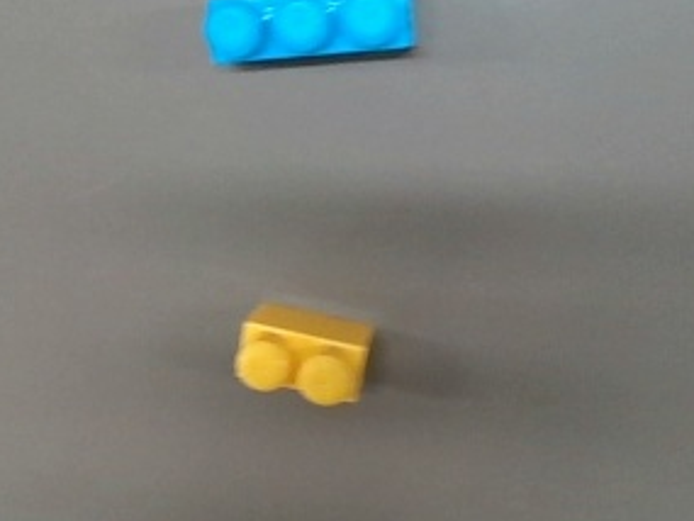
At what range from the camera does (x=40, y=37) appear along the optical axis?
0.49 metres

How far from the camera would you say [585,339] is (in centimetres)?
49.7

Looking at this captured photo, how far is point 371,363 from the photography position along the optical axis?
1.688 ft

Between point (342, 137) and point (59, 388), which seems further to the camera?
point (59, 388)

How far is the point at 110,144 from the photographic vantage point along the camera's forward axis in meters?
0.50

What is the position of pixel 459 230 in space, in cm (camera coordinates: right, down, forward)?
(5.6, -1.5, 49.1)

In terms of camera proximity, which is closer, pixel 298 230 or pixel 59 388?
pixel 298 230

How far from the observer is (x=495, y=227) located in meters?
0.49

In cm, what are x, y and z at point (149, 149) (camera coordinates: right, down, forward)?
(-10.7, -6.0, 50.1)

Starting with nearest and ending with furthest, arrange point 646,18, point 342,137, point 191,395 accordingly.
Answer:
point 646,18 < point 342,137 < point 191,395

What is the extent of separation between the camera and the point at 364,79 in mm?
479

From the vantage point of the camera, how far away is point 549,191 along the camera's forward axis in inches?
18.96

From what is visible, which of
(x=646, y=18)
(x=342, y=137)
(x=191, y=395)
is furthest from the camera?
(x=191, y=395)

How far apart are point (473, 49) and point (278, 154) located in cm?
11.1

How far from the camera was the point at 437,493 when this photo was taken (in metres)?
0.53

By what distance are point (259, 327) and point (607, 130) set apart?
196mm

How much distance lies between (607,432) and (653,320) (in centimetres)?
6.5

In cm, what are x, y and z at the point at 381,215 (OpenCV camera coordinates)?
(1.7, -2.3, 49.4)

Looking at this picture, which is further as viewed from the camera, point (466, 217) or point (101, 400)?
point (101, 400)

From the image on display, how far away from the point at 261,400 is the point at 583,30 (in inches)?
10.07

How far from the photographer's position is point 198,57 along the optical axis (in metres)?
0.49

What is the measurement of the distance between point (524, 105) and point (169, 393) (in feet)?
0.82

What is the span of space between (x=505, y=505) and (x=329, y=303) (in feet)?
0.48
